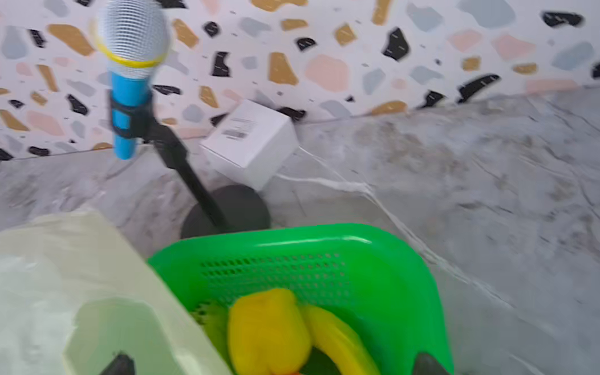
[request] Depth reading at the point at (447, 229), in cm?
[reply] 40.3
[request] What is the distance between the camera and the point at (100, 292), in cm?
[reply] 22.6
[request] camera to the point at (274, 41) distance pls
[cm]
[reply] 47.8
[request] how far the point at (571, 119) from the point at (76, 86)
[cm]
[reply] 66.3
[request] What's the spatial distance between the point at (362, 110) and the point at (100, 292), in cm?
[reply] 41.6
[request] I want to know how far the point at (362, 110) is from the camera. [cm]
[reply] 54.8
